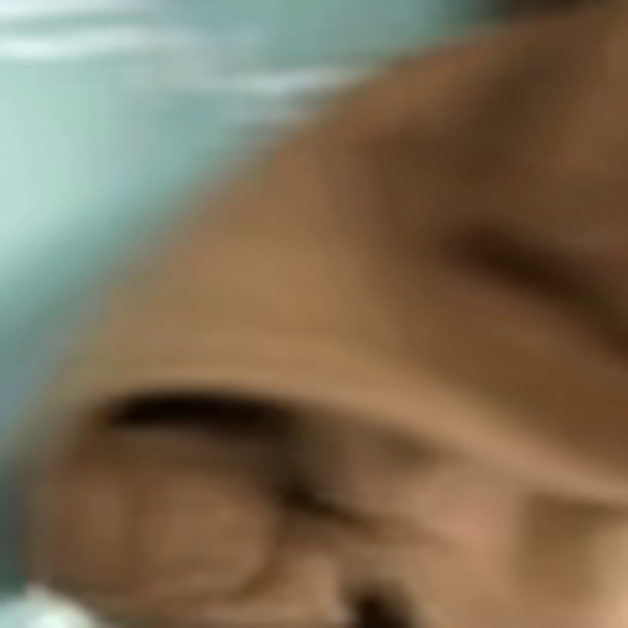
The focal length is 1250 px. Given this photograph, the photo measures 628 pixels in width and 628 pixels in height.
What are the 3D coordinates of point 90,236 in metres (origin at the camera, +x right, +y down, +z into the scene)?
(-0.025, -0.009, 0.142)

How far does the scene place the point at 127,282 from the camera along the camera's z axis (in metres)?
0.147

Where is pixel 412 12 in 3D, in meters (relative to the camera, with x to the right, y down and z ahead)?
(0.012, -0.037, 0.160)

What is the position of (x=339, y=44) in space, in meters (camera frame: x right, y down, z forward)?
(0.003, -0.032, 0.154)

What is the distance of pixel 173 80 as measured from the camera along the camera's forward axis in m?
0.141

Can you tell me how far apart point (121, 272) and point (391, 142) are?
0.040 meters

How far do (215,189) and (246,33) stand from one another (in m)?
0.018

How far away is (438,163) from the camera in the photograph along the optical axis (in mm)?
164

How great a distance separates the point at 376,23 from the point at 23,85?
48mm

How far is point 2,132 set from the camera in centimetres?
12.9

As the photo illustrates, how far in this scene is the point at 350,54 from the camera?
6.14 inches

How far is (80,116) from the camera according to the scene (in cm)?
13.5

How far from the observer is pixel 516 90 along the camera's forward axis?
167mm

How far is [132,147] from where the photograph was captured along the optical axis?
141 mm

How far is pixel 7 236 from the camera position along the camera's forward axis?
13.5 cm
